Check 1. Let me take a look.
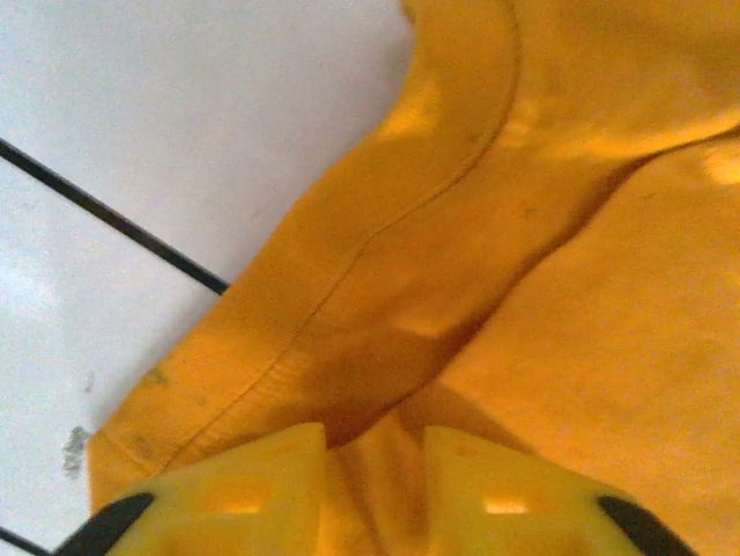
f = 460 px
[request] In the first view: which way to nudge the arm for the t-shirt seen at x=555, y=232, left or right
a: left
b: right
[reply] b
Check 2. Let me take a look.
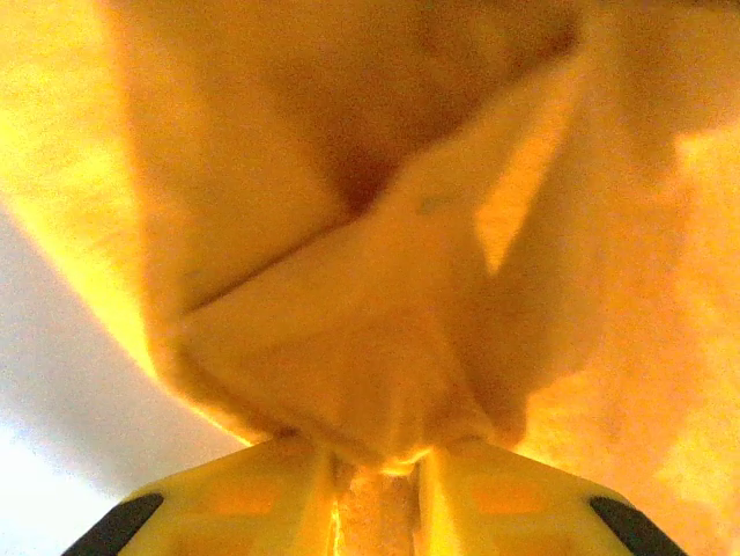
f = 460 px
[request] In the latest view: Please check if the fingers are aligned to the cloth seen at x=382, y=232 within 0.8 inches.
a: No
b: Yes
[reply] a
